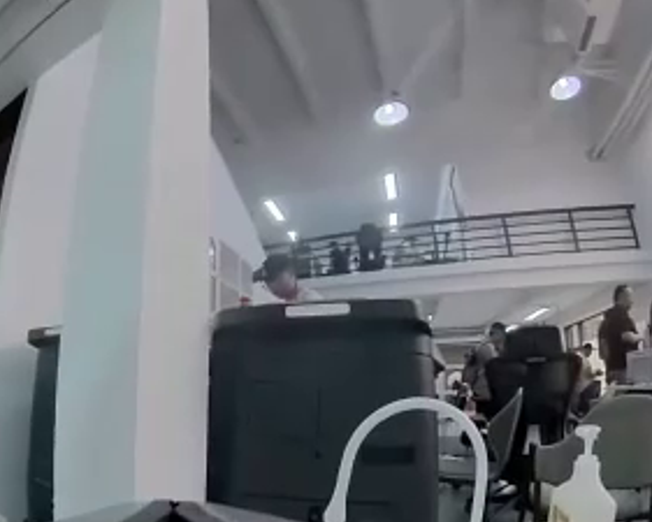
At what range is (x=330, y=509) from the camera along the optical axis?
41.8cm

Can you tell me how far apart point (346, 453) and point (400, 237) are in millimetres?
5324

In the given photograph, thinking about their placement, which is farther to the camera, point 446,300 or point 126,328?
point 446,300

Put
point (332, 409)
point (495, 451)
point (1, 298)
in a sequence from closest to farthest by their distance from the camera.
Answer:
point (332, 409) → point (1, 298) → point (495, 451)

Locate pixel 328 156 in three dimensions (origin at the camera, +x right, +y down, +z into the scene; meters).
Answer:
(0.076, -1.589, 5.669)

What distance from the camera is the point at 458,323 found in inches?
238.15

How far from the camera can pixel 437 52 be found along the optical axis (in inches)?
186.99

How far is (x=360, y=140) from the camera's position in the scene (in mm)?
5646

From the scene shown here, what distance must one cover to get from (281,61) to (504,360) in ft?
13.76

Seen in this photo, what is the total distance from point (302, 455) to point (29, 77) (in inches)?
80.34

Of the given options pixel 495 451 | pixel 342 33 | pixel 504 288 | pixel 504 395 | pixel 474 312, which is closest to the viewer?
pixel 495 451

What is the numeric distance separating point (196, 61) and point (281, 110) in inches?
183.02

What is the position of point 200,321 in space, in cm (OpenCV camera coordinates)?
(-25.3, 12.1, 69.3)

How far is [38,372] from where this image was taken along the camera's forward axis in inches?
34.45

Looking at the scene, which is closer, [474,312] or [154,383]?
[154,383]

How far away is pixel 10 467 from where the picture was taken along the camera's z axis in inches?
30.82

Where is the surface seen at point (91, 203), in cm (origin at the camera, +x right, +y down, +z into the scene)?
(-44.5, -13.7, 59.9)

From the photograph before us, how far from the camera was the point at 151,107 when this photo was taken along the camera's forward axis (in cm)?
63.7

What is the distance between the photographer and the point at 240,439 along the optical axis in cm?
69.9

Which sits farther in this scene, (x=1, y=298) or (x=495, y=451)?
(x=495, y=451)

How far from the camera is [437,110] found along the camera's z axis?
5606mm

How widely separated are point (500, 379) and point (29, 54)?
282.4 cm

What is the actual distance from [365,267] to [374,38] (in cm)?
311.3
